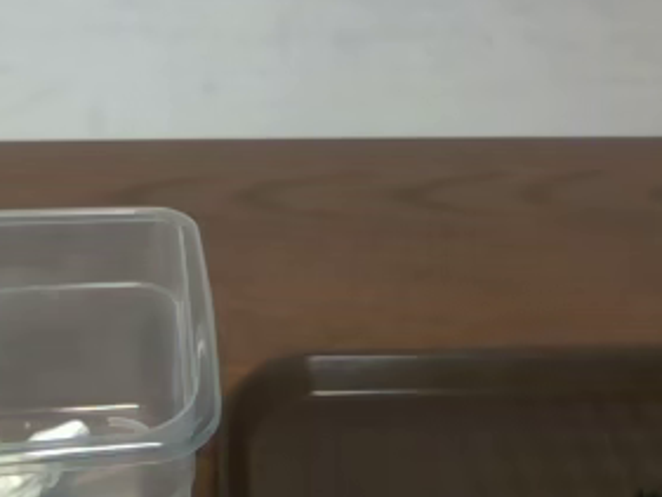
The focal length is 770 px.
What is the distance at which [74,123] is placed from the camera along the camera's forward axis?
591 mm

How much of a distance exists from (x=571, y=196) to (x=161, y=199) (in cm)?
29.1

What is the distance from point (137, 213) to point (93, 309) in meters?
0.049

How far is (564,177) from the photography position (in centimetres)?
59.0

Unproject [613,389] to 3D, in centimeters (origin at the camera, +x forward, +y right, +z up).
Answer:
(38.0, 13.6, -6.8)

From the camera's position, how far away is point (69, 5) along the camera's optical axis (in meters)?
0.548

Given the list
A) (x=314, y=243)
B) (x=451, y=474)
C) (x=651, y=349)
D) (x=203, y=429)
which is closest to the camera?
(x=203, y=429)

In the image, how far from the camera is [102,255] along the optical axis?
0.305 meters

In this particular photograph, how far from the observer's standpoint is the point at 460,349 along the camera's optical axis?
1.254 ft

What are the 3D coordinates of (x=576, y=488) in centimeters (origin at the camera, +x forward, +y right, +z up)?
(32.3, 10.0, -9.9)

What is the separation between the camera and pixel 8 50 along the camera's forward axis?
1.823 ft

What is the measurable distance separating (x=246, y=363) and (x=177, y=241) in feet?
0.354

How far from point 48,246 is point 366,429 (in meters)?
0.159

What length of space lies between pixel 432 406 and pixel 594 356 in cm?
9.2

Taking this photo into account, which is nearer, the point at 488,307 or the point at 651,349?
the point at 651,349

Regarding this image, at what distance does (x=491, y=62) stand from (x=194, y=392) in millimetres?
472

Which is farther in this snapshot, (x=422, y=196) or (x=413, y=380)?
(x=422, y=196)

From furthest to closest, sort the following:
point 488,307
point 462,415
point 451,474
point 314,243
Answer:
1. point 314,243
2. point 488,307
3. point 462,415
4. point 451,474

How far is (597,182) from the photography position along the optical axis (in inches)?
23.21

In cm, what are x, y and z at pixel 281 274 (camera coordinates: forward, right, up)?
(44.9, -3.0, -1.5)

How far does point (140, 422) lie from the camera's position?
0.334 metres

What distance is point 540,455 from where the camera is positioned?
337mm

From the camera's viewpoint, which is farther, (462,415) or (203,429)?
(462,415)
